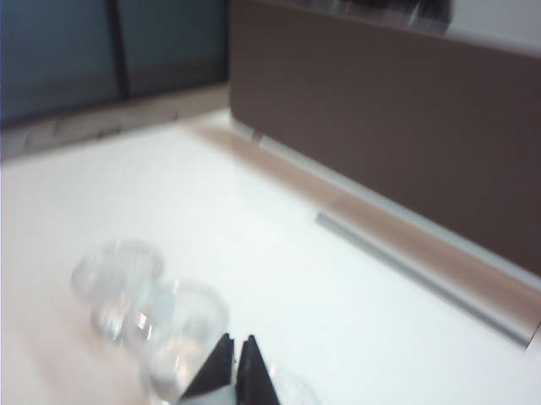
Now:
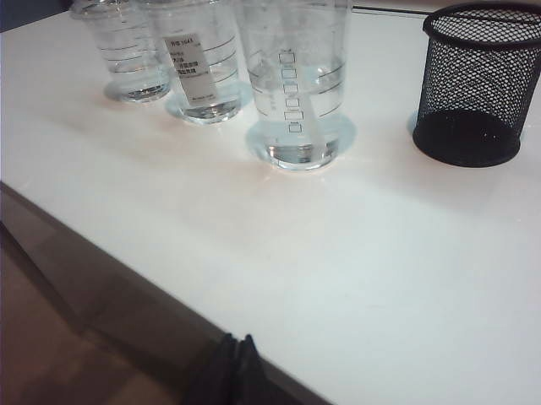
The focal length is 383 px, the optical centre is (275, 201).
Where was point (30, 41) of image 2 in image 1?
[48, 190]
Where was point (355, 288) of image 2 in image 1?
out of view
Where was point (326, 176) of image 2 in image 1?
out of view
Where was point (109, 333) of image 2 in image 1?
out of view
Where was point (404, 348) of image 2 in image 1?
out of view
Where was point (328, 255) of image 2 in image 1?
out of view
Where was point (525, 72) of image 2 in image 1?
out of view
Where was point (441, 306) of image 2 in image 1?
out of view
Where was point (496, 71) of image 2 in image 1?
out of view
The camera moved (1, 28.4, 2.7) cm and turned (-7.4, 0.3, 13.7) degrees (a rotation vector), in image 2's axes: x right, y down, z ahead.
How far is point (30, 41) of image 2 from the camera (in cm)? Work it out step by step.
In image 1: (48, 190)
Lens distortion: small
Corrected for the turn = (48, 190) rotated by (7.4, -0.3, -13.7) degrees = (43, 195)
Disparity in y = 195 - 41 = 154 px
Pixels from centre = 195 - 201 = -6 px
Depth = (focal length × move down - pixels from centre × move ahead) / disparity = (383 × 28.4 - (-6) × 2.7) / 154 = (10877.2 - (-16.2)) / 154 = 10893.4 / 154 = 70.7 cm
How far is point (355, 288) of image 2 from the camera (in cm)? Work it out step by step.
In image 1: out of view, so can't triangulate
Depth ≈ 23.4 cm
